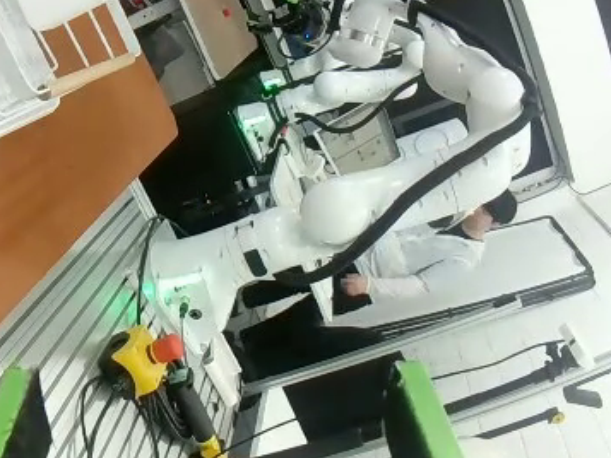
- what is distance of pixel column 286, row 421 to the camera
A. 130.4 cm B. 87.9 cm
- A
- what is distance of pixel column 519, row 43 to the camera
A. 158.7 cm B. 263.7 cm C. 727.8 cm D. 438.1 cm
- D
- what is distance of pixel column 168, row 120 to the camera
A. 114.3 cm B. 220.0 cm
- A
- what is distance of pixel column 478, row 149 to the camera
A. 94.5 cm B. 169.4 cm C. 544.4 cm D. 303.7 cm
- A
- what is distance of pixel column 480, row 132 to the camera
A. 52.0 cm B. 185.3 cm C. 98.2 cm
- C
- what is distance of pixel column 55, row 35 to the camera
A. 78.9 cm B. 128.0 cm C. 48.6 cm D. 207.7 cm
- A
